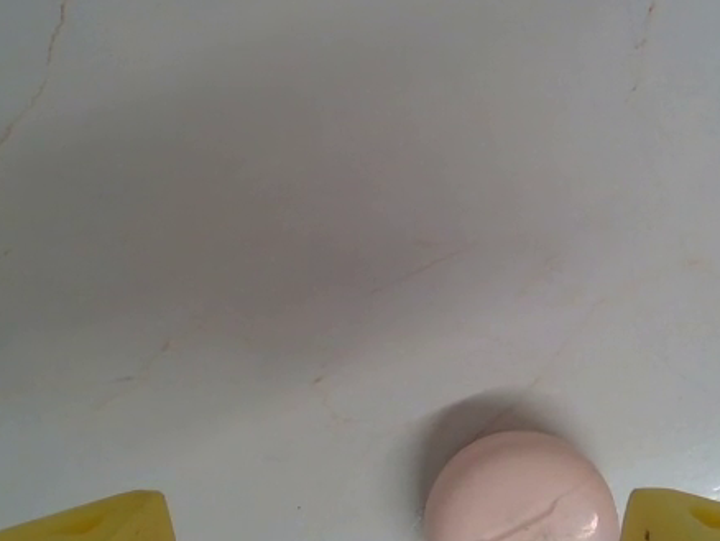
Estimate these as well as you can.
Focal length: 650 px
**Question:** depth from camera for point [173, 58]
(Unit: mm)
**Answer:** Somewhere near 177 mm.

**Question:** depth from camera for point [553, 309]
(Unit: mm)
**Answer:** Somewhere near 173 mm.

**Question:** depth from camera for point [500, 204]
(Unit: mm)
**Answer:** Somewhere near 174 mm.

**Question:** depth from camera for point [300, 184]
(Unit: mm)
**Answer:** Somewhere near 176 mm.

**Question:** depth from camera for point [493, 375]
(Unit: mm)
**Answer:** Somewhere near 174 mm.

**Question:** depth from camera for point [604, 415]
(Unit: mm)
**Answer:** Somewhere near 172 mm.

